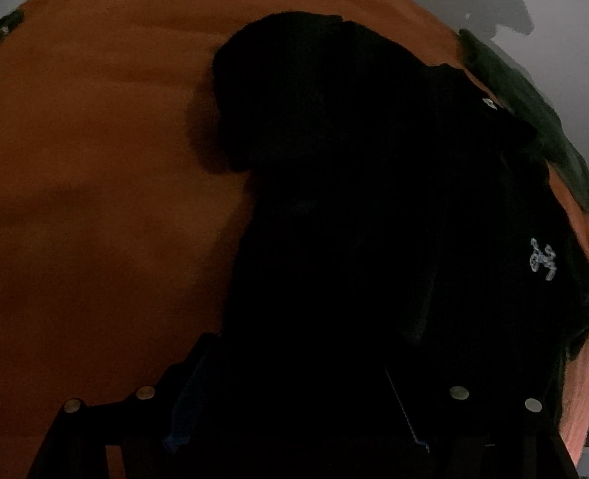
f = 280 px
black garment position in the image	<372, 226>
greater camera distance (the point at <157, 114>, the orange blanket seen at <79, 181>)	The point at <157, 114>
